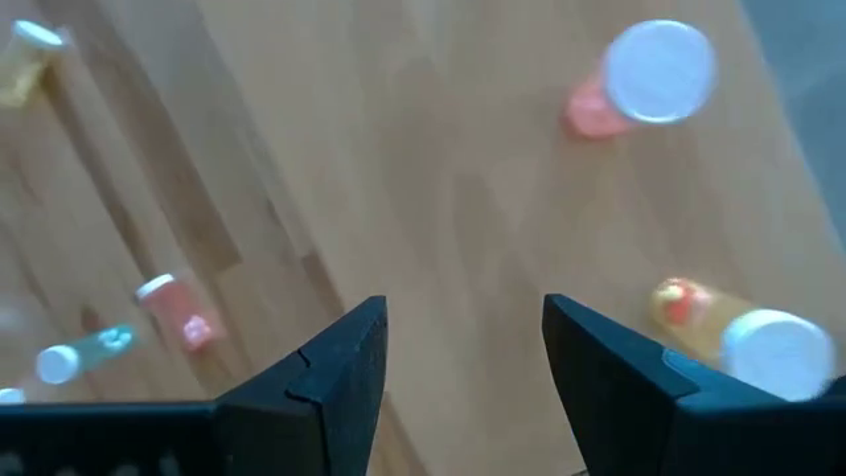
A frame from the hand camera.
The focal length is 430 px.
lateral correction for the pink bottle at pixel 651,86 (meters; count left as positive) = -0.048
the pink bottle at pixel 651,86 vertical misalignment, end effector frame (meters; positive means down) = -0.054
the pink bottle at pixel 651,86 depth (from camera) (meters) = 0.113
